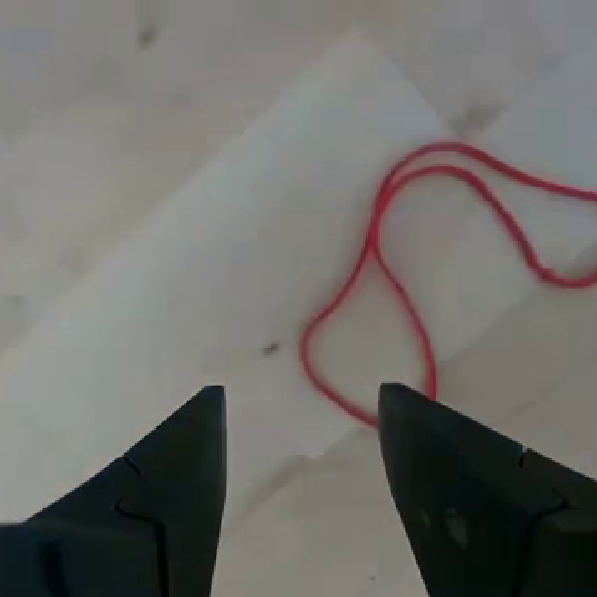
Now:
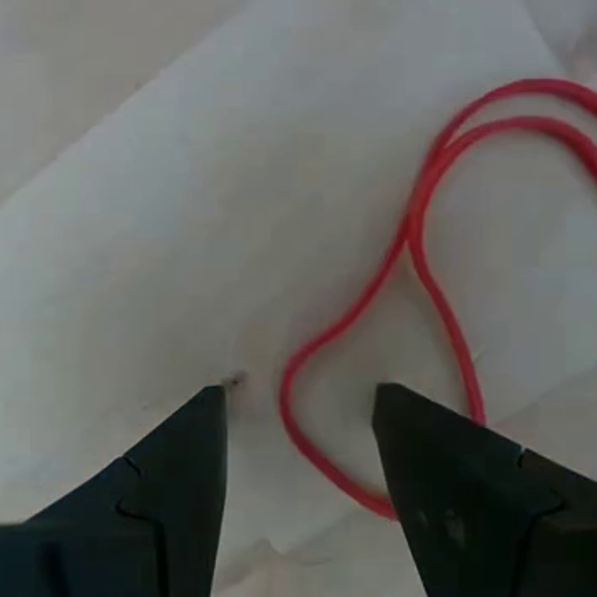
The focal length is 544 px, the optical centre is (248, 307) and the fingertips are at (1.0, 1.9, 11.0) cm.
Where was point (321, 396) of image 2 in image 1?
[328, 353]
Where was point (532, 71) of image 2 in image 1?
[436, 137]
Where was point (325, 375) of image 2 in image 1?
[328, 339]
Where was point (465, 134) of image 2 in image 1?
[399, 179]
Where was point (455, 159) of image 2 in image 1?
[394, 195]
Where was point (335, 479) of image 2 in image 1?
[346, 409]
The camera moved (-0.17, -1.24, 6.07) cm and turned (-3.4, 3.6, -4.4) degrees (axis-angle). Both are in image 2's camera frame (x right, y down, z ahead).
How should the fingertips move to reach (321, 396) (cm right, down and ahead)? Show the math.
In image 1: (328, 353)
Lens distortion: small
Without the rotation = (328, 353) rotated by (3.4, -3.6, 4.4) degrees = (291, 325)
Disparity in y = 325 - 396 = -71 px
Pixels from centre = 325 - 307 = 18 px
Depth = (focal length * move down - pixels from centre * move ahead) / disparity = (544 * (-1.24) - 18 * 6.07) / (-71) = (-674.56 - 109.26) / (-71) = -783.82 / (-71) = 11.0 cm
Right of the camera = (x - centre x) * depth / focal length = (321 - 248) * 11.0 / 544 = 1.5 cm
Down from the camera = (y - centre y) * depth / focal length = (396 - 307) * 11.0 / 544 = 1.8 cm
Offset = (right, down, depth) - fingertips = (1.5, 1.8, 11.0) - (1.0, 1.9, 11.0) = (0.5, -0.1, 0.0) cm
Would the fingertips close on that exact spot? yes
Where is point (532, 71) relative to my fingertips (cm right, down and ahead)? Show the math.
In image 1: (436, 137)
Lens distortion: small
Without the rotation = (436, 137) rotated by (3.4, -3.6, 4.4) degrees = (415, 119)
Disparity in x = 415 - 532 = -117 px
Pixels from centre = 415 - 248 = 167 px
Depth = (focal length * move right - pixels from centre * move ahead) / disparity = (544 * (-0.17) - 167 * 6.07) / (-117) = (-92.48 - 1013.69) / (-117) = -1106.17 / (-117) = 9.5 cm
Right of the camera = (x - centre x) * depth / focal length = (532 - 248) * 9.5 / 544 = 5.0 cm
Down from the camera = (y - centre y) * depth / focal length = (71 - 307) * 9.5 / 544 = -4.1 cm
Offset = (right, down, depth) - fingertips = (5.0, -4.1, 9.5) - (1.0, 1.9, 11.0) = (4.0, -6.0, -1.5) cm
Would the fingertips close on that exact spot? no
